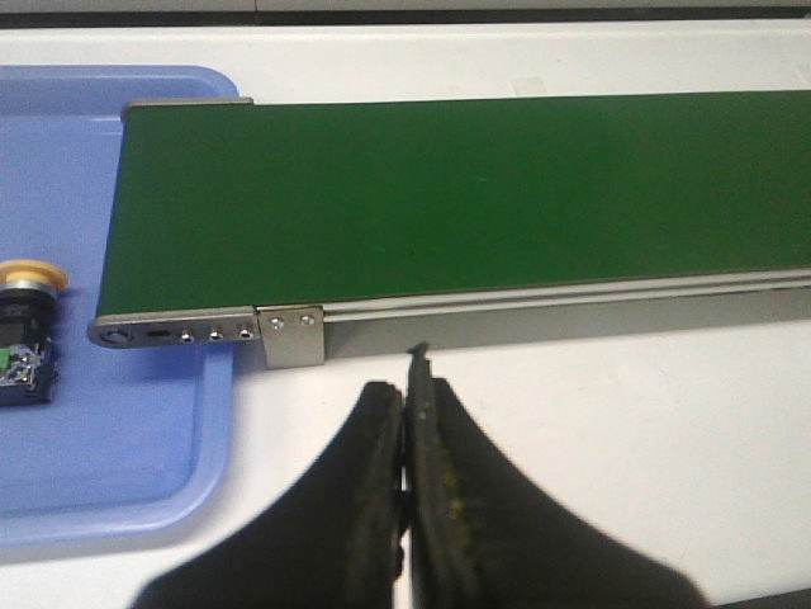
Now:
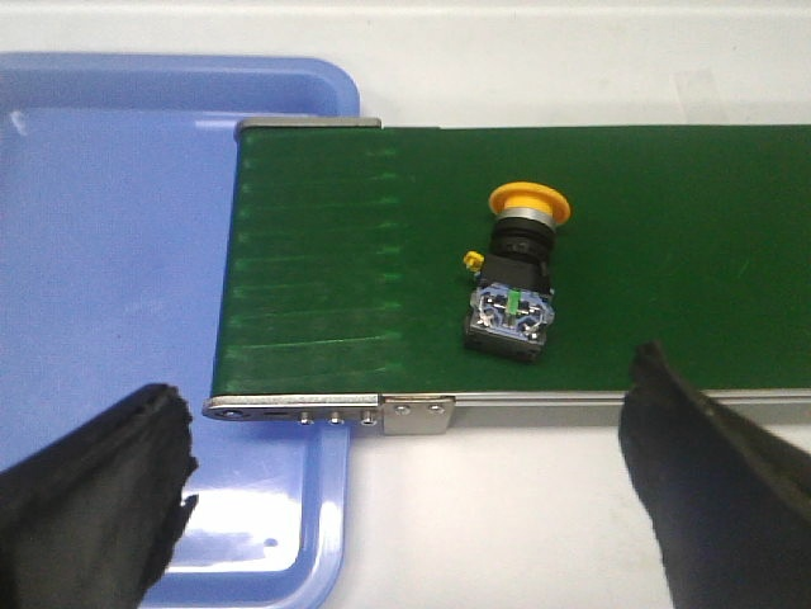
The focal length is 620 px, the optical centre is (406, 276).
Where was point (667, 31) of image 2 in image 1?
[503, 48]
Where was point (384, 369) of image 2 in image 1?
[260, 288]
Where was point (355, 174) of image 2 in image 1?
[231, 140]
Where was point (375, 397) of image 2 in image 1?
[250, 309]
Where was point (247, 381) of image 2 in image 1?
[130, 302]
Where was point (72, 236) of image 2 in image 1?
out of view
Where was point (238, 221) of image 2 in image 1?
[124, 179]
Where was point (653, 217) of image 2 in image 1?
[485, 164]
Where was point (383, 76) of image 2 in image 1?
[263, 86]
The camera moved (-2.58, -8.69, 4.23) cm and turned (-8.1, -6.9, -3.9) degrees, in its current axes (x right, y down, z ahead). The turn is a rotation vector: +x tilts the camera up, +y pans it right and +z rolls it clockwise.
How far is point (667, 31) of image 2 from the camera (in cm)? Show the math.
In image 1: (503, 48)
Lens distortion: small
Corrected for the turn = (503, 48) rotated by (8.1, 6.9, 3.9) degrees = (611, -56)
Shift in y = -56 - 31 = -87 px
Pixels from centre = -56 - 276 = -332 px
Depth = (focal length * move down - pixels from centre * move ahead) / shift = (620 * (-8.69) - (-332) * 4.23) / (-87) = (-5387.8 - (-1404.36)) / (-87) = -3983.44 / (-87) = 45.8 cm
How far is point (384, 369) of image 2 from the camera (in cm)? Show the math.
In image 1: (260, 288)
Lens distortion: small
Corrected for the turn = (260, 288) rotated by (8.1, 6.9, 3.9) degrees = (339, 193)
Shift in y = 193 - 369 = -176 px
Pixels from centre = 193 - 276 = -83 px
Depth = (focal length * move down - pixels from centre * move ahead) / shift = (620 * (-8.69) - (-83) * 4.23) / (-176) = (-5387.8 - (-351.09)) / (-176) = -5036.71 / (-176) = 28.6 cm
